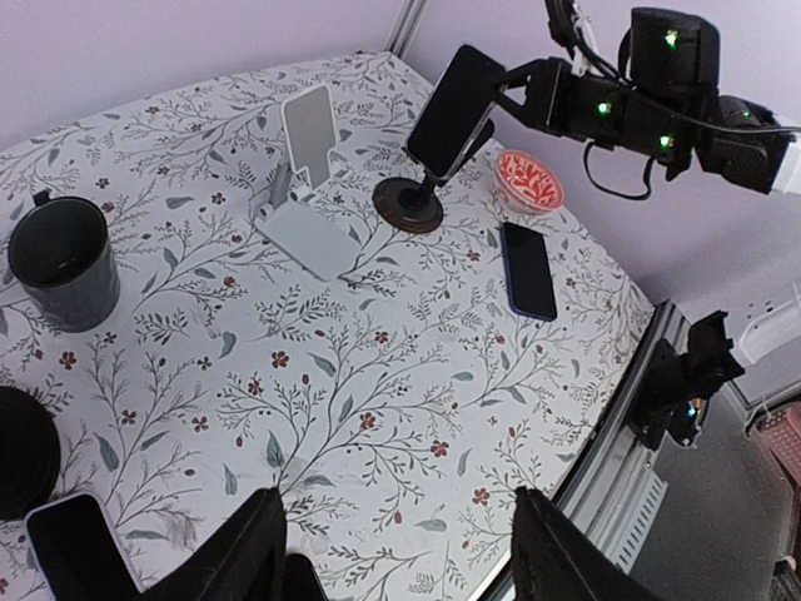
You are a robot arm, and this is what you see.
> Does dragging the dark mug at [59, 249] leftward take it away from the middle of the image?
yes
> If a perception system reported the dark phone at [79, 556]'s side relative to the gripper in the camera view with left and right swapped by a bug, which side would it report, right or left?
right
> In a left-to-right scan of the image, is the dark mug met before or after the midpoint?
before
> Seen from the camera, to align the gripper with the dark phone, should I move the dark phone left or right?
right
